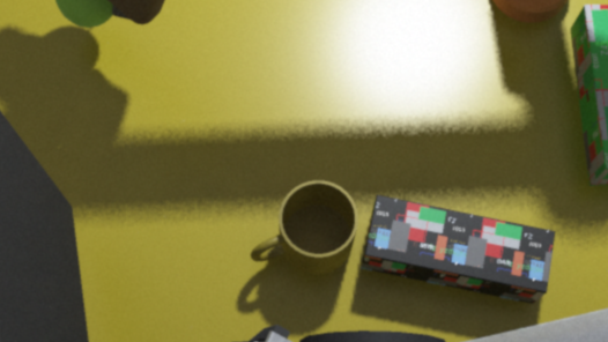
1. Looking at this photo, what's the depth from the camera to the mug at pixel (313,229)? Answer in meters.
1.148
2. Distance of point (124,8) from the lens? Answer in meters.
1.081
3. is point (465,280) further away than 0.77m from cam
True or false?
true
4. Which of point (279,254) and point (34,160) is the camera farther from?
point (279,254)
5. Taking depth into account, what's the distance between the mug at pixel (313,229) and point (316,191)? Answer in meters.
0.061
